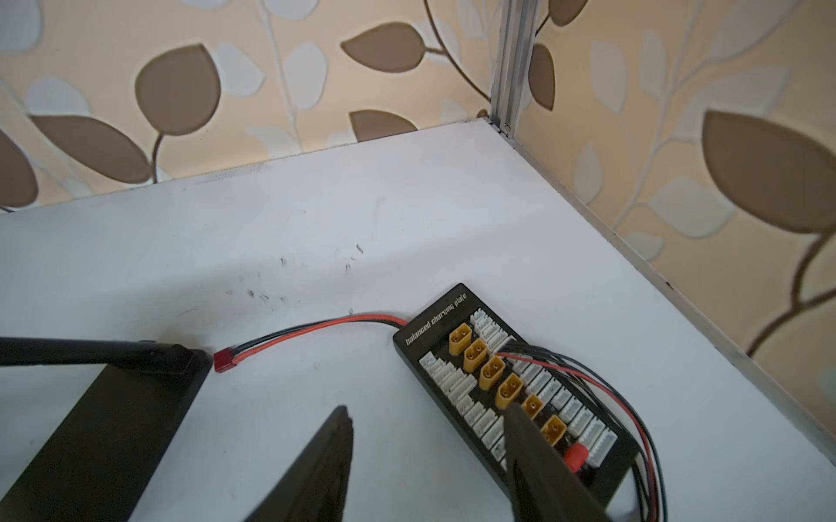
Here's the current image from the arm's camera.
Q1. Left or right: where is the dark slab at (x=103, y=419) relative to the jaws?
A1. left

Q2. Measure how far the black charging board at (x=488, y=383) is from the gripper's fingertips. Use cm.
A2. 9.2 cm

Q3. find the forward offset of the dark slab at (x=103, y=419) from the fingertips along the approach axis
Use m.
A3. 0.060 m

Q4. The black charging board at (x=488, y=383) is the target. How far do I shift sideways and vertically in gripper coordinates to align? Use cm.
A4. 3.7 cm right, then 5.5 cm down

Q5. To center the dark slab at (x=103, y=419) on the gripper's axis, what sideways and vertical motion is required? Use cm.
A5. 20.7 cm left, then 8.5 cm down

